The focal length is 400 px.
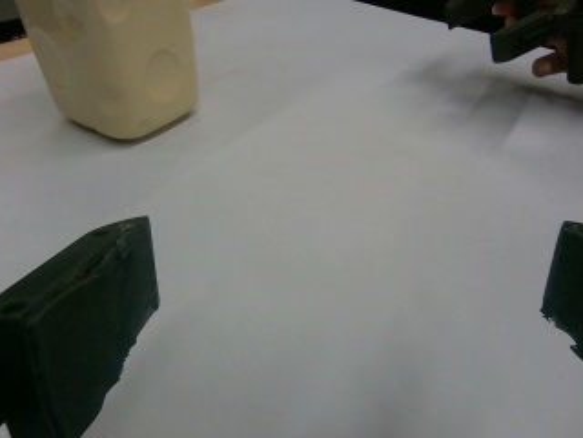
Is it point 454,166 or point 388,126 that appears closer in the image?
point 454,166

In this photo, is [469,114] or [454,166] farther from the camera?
[469,114]

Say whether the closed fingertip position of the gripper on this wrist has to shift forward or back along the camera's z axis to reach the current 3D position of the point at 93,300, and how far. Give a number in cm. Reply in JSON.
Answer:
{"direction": "back", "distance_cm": 4.0}

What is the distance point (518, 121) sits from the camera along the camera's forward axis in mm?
341

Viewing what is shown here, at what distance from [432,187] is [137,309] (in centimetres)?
22.5

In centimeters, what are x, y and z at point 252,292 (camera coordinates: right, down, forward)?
(-1.9, 3.6, 19.6)

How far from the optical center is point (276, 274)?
0.671 feet

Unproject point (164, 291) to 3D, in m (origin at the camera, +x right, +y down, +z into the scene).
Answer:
(-0.061, 0.035, 0.195)

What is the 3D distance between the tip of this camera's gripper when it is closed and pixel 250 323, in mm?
92

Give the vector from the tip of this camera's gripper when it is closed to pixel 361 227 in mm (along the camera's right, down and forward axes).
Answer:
(26, 3, 122)

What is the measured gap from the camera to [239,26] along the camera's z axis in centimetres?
47.6

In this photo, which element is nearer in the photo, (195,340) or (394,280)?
(195,340)

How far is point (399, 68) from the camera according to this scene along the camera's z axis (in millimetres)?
412

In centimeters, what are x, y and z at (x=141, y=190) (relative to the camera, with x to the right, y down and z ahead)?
(-9.2, -1.7, 24.8)

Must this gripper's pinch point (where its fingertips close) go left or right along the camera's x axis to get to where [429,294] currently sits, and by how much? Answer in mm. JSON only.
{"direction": "right", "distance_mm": 54}

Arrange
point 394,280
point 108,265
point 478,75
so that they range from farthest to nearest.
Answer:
1. point 478,75
2. point 394,280
3. point 108,265

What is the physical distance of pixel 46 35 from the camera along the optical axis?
0.810ft

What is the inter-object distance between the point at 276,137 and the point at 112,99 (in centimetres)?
11.2

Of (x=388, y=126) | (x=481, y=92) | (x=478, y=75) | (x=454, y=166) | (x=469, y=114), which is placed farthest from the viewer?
(x=478, y=75)

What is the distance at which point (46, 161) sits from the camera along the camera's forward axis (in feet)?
0.872

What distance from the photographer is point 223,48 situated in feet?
1.389

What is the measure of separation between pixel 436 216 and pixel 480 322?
0.076m

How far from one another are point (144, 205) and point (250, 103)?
14.3 cm

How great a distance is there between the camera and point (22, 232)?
219mm

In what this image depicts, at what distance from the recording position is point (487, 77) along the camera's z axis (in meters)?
0.406

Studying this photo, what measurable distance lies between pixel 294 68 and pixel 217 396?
12.87 inches

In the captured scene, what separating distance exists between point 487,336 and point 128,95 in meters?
0.250
